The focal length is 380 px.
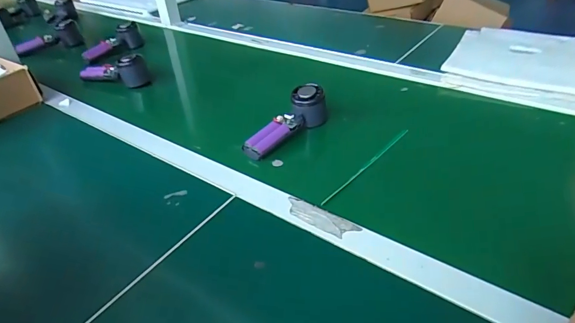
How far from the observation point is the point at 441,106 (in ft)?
2.30

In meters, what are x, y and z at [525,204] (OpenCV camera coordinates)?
(0.441, 0.079, 0.711)

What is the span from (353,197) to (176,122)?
71.1cm

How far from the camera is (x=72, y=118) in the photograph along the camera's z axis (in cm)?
73.6

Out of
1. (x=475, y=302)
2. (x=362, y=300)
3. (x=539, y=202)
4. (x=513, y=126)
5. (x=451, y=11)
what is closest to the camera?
(x=475, y=302)

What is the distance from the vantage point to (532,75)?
693mm

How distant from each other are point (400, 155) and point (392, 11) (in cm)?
70.6

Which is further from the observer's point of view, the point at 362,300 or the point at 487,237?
the point at 487,237

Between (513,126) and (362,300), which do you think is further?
(513,126)

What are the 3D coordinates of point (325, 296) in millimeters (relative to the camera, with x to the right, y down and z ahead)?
(50, 180, 511)

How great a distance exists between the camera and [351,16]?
999 mm

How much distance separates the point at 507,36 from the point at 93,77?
0.90m

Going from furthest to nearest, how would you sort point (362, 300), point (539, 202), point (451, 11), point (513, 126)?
point (451, 11), point (539, 202), point (513, 126), point (362, 300)

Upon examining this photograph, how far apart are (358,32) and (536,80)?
419mm

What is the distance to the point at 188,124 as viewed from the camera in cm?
126.2

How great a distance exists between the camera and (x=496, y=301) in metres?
0.36

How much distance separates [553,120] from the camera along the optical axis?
0.60 m

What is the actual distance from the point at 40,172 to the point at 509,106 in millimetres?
854

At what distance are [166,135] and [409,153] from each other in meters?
0.83

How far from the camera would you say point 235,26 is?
1038 millimetres

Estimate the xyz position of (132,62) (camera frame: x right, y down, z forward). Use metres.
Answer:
(-0.311, -0.200, 0.772)

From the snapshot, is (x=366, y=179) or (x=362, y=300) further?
(x=366, y=179)

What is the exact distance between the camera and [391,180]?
77.5 centimetres
